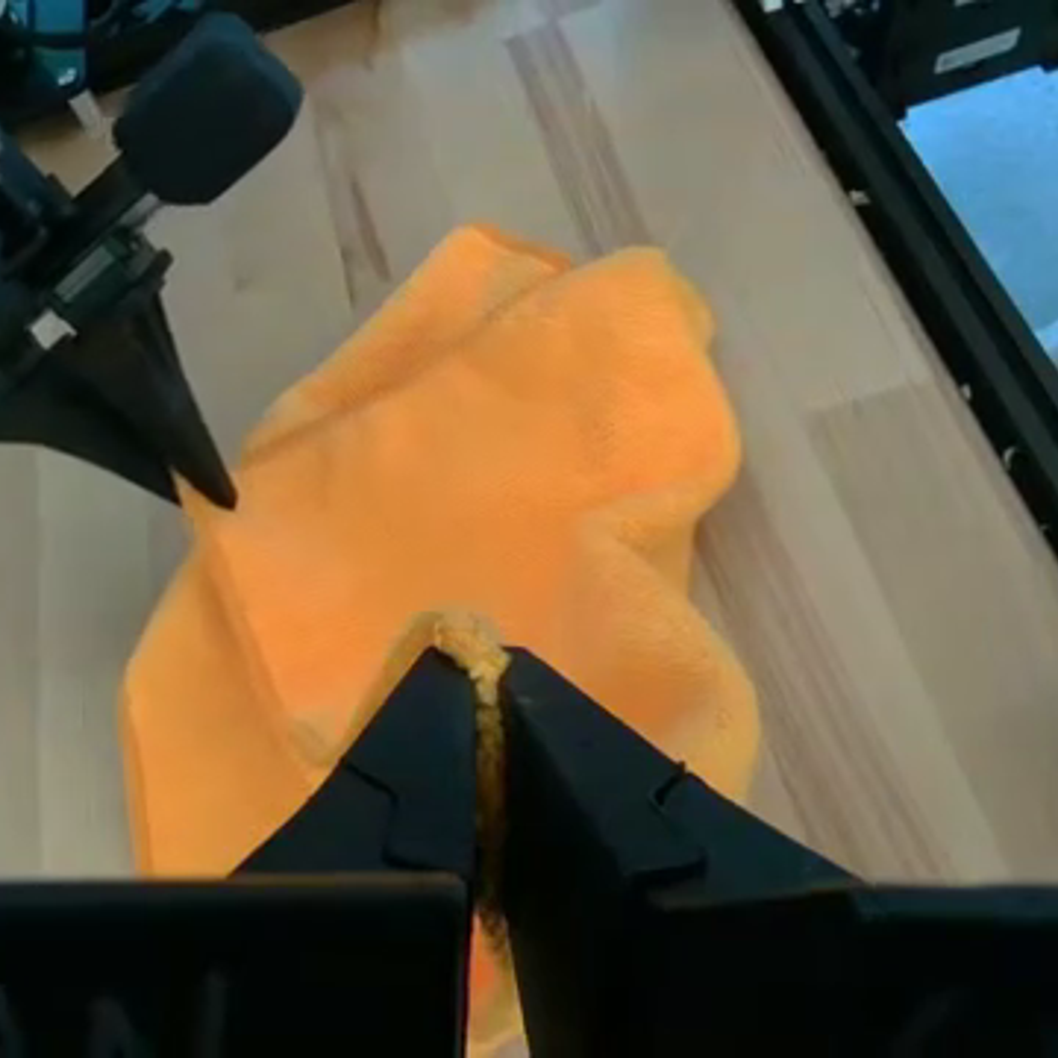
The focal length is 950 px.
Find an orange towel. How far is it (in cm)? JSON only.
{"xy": [489, 468], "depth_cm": 32.0}
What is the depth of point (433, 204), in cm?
40.2
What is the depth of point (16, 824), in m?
0.325
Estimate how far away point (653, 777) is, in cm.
7.3
